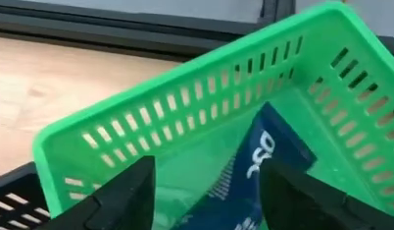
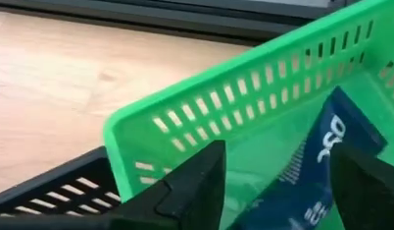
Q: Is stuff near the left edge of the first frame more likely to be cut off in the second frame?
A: no
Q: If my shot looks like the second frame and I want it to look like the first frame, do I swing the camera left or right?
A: right
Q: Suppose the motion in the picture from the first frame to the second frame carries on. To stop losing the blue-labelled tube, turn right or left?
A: right
